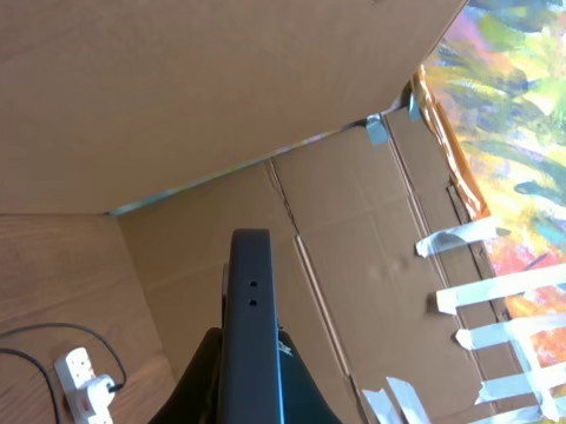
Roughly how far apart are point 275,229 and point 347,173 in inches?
9.13

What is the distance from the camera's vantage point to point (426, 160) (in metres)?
1.00

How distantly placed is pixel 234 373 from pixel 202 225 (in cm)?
95.4

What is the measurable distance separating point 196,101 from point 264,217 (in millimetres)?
551

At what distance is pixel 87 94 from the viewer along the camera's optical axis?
0.35 m

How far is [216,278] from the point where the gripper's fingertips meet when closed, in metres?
0.93

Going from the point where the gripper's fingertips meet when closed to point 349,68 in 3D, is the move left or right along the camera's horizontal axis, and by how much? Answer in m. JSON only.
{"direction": "right", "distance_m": 0.106}

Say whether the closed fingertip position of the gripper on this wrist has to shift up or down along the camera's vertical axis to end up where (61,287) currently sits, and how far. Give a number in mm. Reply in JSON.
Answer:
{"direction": "down", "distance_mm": 109}

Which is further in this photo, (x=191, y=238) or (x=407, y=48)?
(x=191, y=238)

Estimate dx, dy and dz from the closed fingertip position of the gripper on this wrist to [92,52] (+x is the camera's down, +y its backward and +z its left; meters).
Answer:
(-0.161, -0.199, 0.144)

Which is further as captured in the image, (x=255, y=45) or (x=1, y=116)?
(x=255, y=45)

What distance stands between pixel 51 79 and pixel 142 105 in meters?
0.12

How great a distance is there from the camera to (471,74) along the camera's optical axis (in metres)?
1.01

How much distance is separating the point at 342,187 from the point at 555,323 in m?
0.62

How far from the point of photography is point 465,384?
98.1 centimetres

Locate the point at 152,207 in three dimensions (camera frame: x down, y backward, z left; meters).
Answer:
(-0.011, -1.010, 0.352)

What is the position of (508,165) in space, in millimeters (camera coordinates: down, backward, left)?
(-117, -999, -565)

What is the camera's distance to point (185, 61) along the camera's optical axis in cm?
36.5

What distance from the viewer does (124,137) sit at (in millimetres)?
485

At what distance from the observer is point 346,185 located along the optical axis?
3.259 ft

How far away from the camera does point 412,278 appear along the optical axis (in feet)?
3.23

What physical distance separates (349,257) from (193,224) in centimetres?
41.2

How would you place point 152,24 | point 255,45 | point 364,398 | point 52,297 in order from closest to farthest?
point 152,24, point 255,45, point 52,297, point 364,398

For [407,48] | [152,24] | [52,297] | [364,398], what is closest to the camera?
[152,24]

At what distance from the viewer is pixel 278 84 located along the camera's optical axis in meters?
0.52

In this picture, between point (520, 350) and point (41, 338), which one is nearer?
point (41, 338)

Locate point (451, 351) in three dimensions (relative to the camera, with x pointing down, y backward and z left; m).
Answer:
(0.348, -0.982, -0.417)
